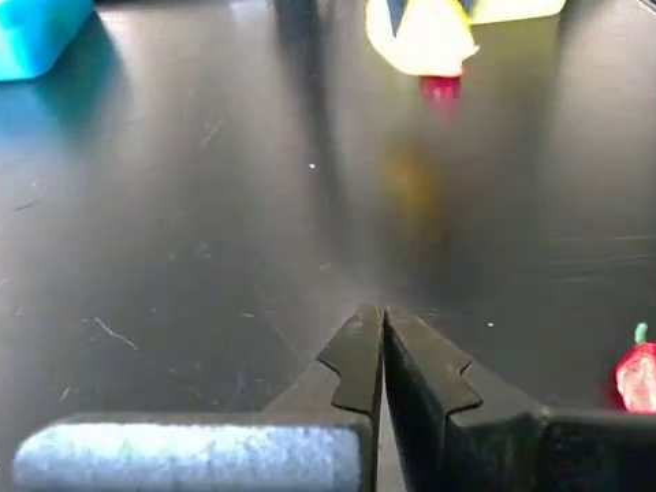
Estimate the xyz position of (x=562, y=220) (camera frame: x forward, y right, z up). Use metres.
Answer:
(0.249, 0.135, 0.015)

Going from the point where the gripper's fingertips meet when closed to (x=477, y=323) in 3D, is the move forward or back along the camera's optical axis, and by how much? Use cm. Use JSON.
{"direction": "forward", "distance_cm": 10.2}

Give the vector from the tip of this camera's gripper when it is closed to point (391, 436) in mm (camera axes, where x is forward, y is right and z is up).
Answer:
(71, 12, -58)

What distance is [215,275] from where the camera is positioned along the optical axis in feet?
0.79

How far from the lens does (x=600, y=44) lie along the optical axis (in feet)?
1.25

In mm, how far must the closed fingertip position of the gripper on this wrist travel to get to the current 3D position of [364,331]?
25

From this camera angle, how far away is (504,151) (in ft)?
0.96

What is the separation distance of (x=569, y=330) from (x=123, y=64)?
420 millimetres

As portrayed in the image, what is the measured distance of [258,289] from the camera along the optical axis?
234 mm

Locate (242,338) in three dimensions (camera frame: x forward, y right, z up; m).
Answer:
(0.215, -0.041, -0.045)

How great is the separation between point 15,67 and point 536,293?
0.45 meters

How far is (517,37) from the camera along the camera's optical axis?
397 mm

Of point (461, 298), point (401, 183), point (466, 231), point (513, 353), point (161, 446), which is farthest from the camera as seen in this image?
point (401, 183)

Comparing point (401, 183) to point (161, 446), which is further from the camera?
point (401, 183)

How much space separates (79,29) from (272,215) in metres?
0.36

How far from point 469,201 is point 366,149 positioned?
0.08 meters

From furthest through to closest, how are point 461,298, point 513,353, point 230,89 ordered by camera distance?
point 230,89 → point 461,298 → point 513,353

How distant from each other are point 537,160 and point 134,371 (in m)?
0.27

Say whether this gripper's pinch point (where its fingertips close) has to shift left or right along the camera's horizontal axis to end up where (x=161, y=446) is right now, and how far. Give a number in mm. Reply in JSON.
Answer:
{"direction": "left", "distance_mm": 27}

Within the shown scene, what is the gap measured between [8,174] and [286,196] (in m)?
0.20

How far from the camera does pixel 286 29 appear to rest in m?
0.44

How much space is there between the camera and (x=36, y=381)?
208 millimetres

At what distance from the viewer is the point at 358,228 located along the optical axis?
0.26 metres

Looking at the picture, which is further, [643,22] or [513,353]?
[643,22]

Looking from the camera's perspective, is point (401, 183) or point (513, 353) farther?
point (401, 183)

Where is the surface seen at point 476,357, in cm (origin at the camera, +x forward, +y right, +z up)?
(20.0, 6.8, -5.1)

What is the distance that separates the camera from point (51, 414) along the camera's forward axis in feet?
0.65
